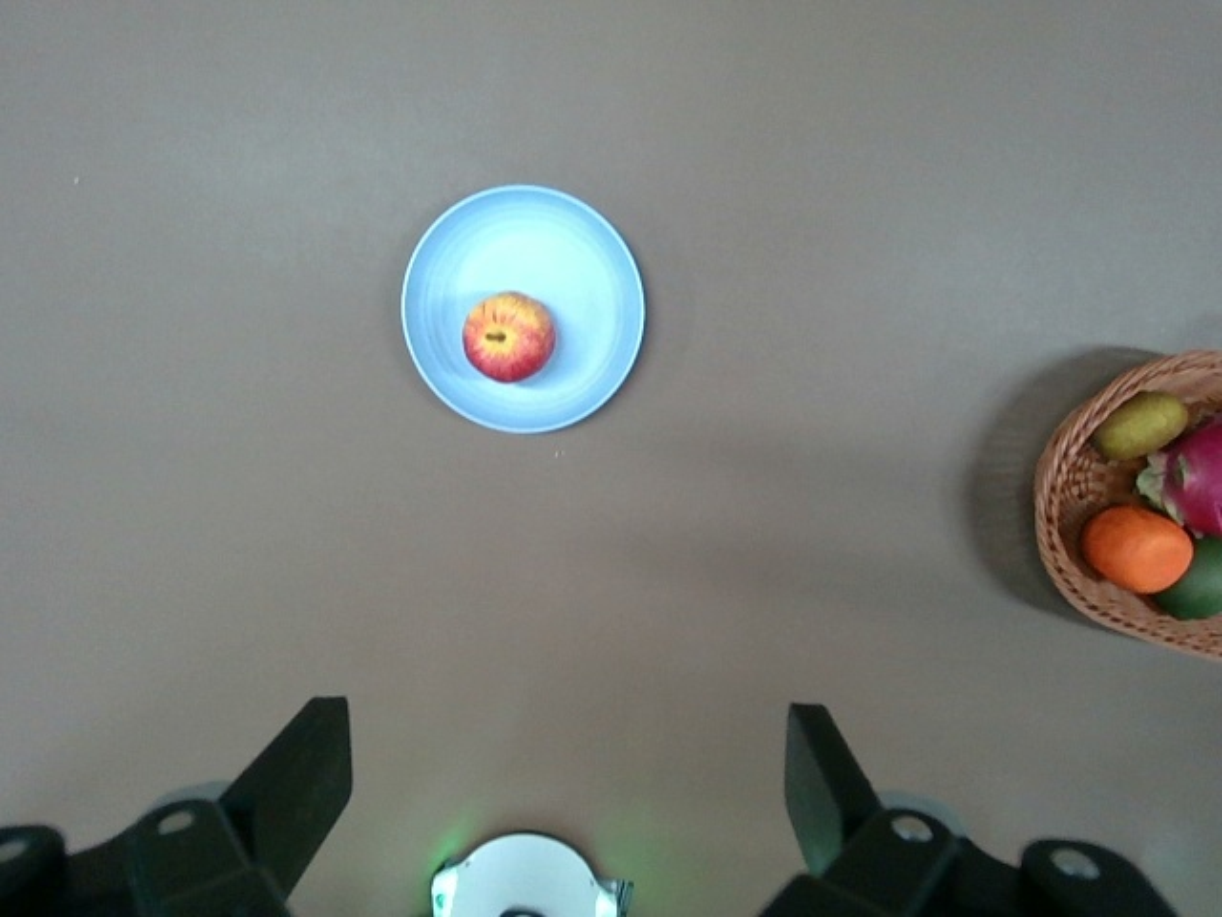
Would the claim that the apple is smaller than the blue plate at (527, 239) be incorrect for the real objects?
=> No.
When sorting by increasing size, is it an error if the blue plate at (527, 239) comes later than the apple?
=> No.
